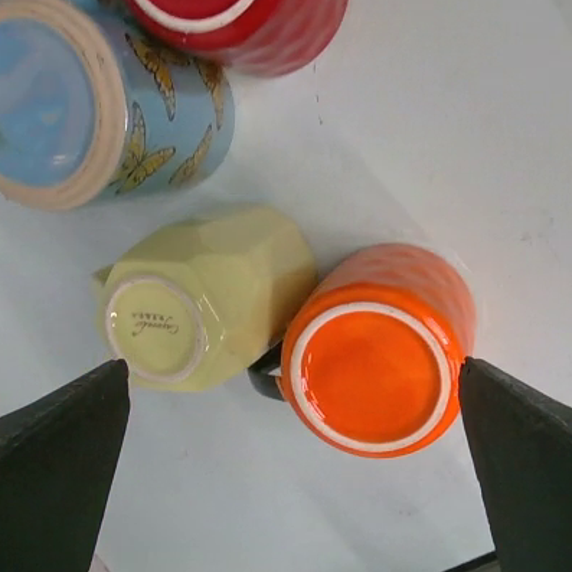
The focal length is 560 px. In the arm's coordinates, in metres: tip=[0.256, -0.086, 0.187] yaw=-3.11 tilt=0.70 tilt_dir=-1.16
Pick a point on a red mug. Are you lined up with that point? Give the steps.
Red mug: pixel (261, 13)
Where the gripper would land, going straight down: (360, 295)
Error right in the picture ≈ -0.042 m
Error up in the picture ≈ 0.110 m
Picture right, in the arm's axes = (cos(yaw), sin(yaw)) = (cos(-3.11), sin(-3.11)) = (-1.000, -0.032)
Picture up, in the arm's axes = (-sin(yaw), cos(yaw)) = (0.032, -1.000)
Move = error right * picture right + error up * picture up = -0.042 * (-1.000, -0.032) + 0.110 * (0.032, -1.000) = (0.046, -0.109) m
Goal = tip + move = (0.256, -0.086) + (0.046, -0.109) = (0.302, -0.195) m
Length of the move = sqrt(0.046^2 + (-0.109)^2) = 0.118 m
Lined up (within 0.02 m)? 0.118 >= 0.02, so no
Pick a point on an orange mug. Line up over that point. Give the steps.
Orange mug: pixel (371, 355)
Where the gripper would land, going straight down: (360, 295)
Error right in the picture ≈ 0.004 m
Error up in the picture ≈ -0.026 m
Picture right, in the arm's axes = (cos(yaw), sin(yaw)) = (cos(-3.11), sin(-3.11)) = (-1.000, -0.032)
Picture up, in the arm's axes = (-sin(yaw), cos(yaw)) = (0.032, -1.000)
Move = error right * picture right + error up * picture up = 0.004 * (-1.000, -0.032) + (-0.026) * (0.032, -1.000) = (-0.005, 0.026) m
Goal = tip + move = (0.256, -0.086) + (-0.005, 0.026) = (0.251, -0.060) m
Length of the move = sqrt((-0.005)^2 + 0.026^2) = 0.026 m
Already lined up (within 0.02 m)? 0.026 >= 0.02, so no
